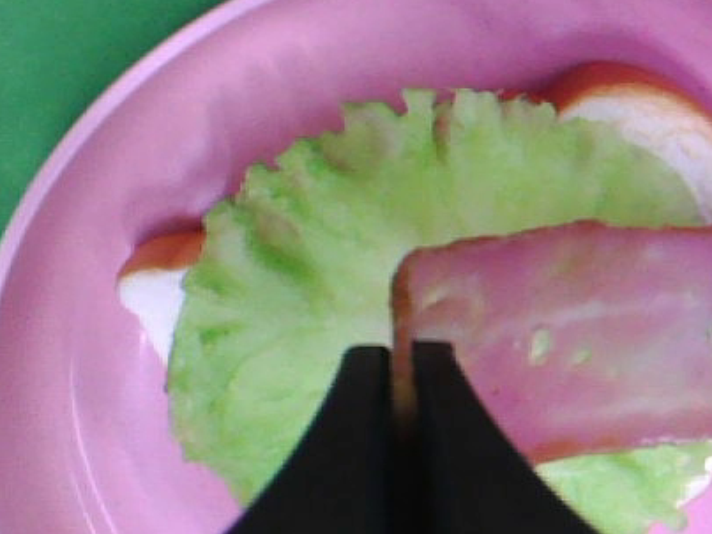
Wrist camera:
Q1. Which is at a greater distance from the camera, point 36,524 or point 603,282? Reply in plain English.
A1. point 36,524

Q2. If I drew a straight line from point 603,282 to point 280,207, how long would it be? Reply in plain English.
A2. I get 62 mm.

Q3. depth of point 280,207
Reply in plain English.
A3. Point 280,207 sits about 170 mm away.

